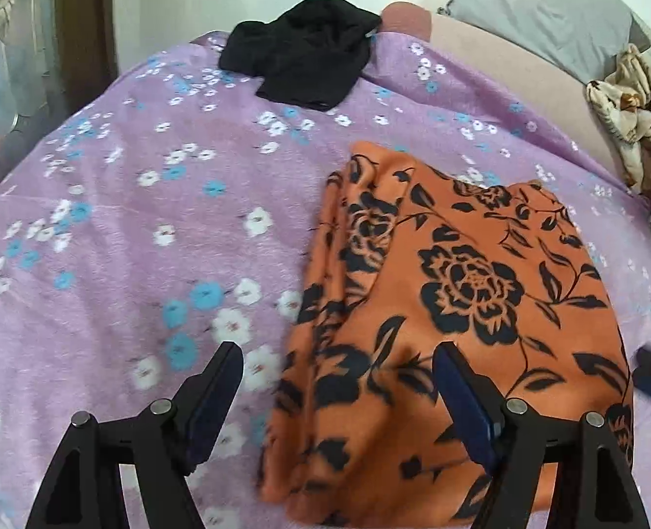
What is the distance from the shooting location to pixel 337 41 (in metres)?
0.46

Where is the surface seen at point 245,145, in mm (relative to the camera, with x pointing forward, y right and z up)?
(299, -88, 129)

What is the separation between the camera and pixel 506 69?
422 millimetres

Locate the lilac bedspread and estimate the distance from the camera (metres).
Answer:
[115,233], 0.198 metres

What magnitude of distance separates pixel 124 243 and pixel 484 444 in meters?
0.25

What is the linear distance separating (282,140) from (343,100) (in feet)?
0.55

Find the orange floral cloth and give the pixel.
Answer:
(458, 321)

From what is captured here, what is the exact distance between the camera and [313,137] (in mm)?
321

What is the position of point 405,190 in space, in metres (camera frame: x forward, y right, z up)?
(0.205, 0.057, 0.053)

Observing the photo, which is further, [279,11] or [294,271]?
[279,11]

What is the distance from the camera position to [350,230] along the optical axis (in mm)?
172

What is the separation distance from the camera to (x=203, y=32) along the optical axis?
662 millimetres

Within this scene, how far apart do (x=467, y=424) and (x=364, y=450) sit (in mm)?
44

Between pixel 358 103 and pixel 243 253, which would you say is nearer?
pixel 243 253

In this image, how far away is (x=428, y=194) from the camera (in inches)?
8.32

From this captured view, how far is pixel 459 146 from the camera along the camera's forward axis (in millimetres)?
380

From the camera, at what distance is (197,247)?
7.98 inches

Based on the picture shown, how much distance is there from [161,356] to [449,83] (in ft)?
1.93

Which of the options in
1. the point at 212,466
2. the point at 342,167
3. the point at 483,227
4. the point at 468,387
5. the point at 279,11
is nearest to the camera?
the point at 468,387
